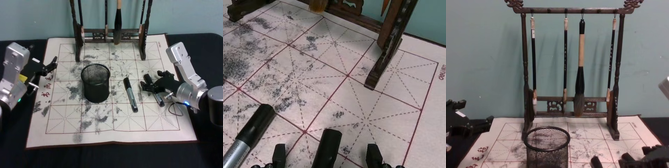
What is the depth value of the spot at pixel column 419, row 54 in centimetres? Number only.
31.6

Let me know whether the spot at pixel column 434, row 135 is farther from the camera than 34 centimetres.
no

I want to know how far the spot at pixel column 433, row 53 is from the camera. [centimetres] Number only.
32.1

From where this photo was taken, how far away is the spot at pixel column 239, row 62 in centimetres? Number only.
26.4

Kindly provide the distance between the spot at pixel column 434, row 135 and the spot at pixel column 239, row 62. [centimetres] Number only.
25.4

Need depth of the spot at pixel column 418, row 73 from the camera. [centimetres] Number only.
28.9

